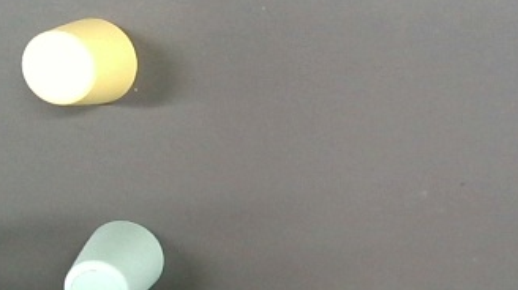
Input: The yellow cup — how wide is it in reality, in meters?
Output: 0.099
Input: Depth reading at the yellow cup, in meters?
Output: 0.469
